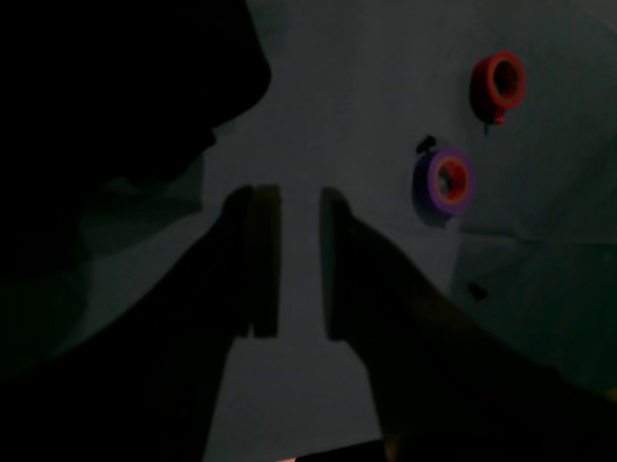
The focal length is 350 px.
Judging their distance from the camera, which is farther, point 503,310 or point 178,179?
point 503,310

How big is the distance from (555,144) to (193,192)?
1.215 feet

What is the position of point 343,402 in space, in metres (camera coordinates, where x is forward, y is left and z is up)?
(0.246, -0.024, -0.119)

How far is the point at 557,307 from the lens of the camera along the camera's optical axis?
15.19 inches

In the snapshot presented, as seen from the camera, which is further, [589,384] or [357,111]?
[589,384]

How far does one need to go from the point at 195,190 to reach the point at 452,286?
0.730 feet

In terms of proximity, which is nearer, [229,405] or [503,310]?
[229,405]

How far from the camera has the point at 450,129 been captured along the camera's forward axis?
290 millimetres

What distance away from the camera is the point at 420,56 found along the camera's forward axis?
0.891 ft

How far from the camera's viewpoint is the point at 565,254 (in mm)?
389

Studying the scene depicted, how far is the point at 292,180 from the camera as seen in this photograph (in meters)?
0.22

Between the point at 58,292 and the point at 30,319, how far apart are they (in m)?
0.02

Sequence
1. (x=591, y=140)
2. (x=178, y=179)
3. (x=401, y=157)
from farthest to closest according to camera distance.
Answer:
(x=591, y=140)
(x=401, y=157)
(x=178, y=179)

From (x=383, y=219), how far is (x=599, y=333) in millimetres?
373

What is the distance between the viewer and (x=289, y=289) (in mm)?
221

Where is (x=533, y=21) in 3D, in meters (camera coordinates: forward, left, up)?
(0.343, -0.215, 0.201)

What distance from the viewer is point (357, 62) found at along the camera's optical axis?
24.2 cm

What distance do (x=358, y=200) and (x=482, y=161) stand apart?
14.0 cm

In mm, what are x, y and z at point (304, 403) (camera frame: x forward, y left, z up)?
(230, 3, -113)

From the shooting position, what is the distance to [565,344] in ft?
1.30

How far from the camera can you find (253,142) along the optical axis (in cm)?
20.6

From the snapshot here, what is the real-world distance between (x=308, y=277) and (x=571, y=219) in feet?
1.09

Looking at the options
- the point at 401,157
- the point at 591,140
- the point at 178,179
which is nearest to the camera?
the point at 178,179
